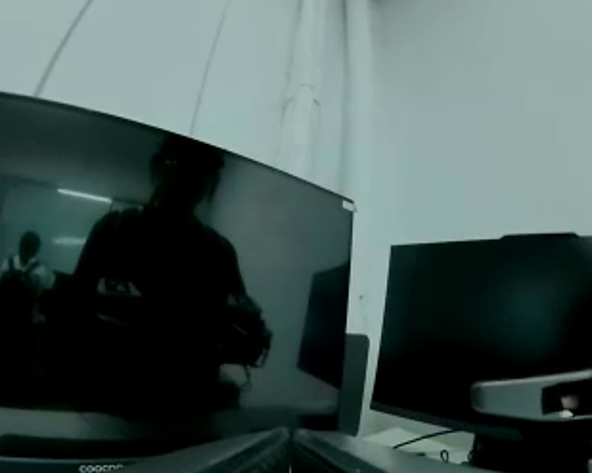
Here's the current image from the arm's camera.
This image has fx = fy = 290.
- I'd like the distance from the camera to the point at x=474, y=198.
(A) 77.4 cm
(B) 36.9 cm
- (A)
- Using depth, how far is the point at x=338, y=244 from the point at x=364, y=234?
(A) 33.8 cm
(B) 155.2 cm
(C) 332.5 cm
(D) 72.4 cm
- (A)
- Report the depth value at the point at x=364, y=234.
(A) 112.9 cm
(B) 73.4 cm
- (B)
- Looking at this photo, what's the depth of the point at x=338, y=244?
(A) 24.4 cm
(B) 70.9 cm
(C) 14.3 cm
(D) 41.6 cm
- (D)
